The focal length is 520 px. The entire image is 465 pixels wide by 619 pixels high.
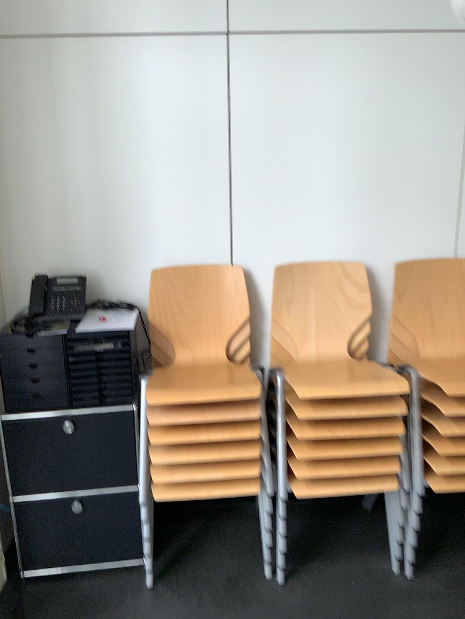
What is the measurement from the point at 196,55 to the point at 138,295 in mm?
1017

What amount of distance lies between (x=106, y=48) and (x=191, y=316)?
1.13 meters

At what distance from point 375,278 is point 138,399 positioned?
3.78 ft

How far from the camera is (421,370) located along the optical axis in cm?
207

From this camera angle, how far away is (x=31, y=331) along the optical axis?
77.7 inches

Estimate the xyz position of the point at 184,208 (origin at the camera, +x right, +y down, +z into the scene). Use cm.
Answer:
(-20, -41, 220)

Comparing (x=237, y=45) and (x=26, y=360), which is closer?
(x=26, y=360)

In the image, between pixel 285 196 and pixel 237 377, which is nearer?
pixel 237 377

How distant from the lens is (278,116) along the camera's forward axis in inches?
83.7

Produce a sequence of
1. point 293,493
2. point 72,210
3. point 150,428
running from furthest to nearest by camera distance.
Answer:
1. point 72,210
2. point 293,493
3. point 150,428

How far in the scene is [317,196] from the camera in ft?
7.24

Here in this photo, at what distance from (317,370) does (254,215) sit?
0.71 metres

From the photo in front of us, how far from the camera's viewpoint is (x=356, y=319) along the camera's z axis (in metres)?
2.22

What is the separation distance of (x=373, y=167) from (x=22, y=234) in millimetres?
1524

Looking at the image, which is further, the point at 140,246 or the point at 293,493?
the point at 140,246

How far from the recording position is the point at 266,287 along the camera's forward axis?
2.27 meters

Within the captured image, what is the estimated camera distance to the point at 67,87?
2.08 meters

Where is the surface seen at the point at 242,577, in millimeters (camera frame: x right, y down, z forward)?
(44, 1128, 2111)

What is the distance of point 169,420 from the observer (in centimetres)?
184

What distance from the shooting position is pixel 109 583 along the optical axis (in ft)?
6.91

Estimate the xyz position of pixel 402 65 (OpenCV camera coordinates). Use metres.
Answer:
(0.69, -0.97, 2.09)

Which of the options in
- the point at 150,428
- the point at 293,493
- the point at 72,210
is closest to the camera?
the point at 150,428

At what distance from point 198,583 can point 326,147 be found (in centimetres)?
187
